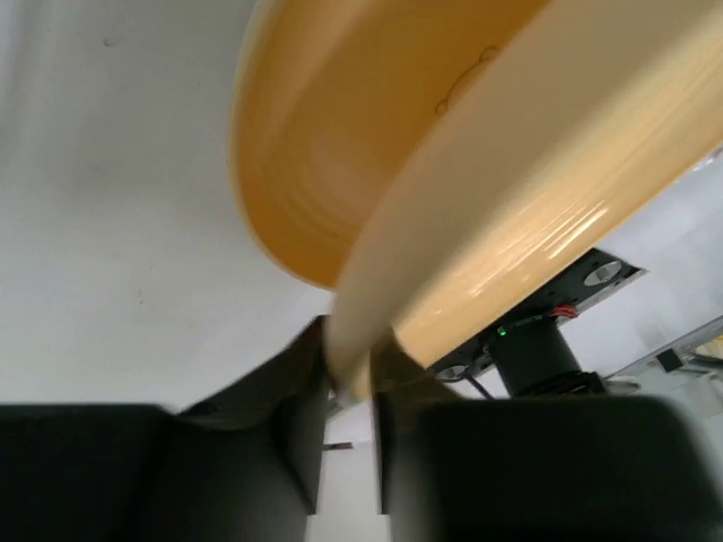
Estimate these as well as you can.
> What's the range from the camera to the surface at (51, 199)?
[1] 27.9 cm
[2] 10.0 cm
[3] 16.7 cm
3
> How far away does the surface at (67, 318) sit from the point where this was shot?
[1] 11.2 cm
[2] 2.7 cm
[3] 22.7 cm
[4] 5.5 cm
3
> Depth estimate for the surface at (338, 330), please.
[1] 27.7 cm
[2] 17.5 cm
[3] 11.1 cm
3
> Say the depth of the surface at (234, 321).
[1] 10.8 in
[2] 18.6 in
1
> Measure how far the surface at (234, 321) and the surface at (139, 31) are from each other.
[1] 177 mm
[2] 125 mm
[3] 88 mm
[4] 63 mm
1
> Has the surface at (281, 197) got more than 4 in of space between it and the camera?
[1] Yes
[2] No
1
